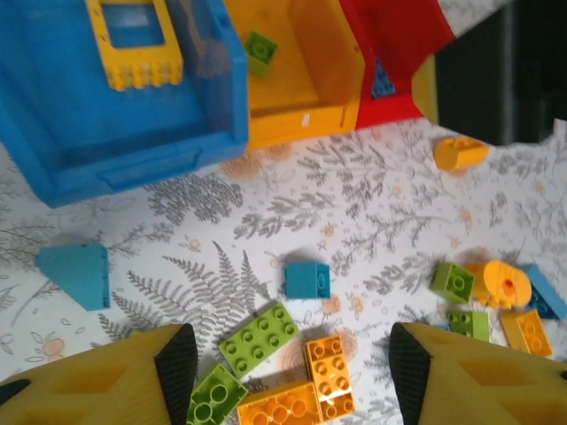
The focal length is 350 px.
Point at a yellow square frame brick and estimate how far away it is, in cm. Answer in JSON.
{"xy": [156, 65], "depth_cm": 29.6}
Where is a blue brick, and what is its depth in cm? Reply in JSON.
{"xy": [307, 279], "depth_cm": 29.4}
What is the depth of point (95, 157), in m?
0.288
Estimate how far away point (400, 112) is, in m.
0.361
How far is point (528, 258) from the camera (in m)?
0.412
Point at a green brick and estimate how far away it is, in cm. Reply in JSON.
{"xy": [259, 340], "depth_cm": 28.5}
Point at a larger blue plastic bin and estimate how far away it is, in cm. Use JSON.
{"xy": [83, 141], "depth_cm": 28.8}
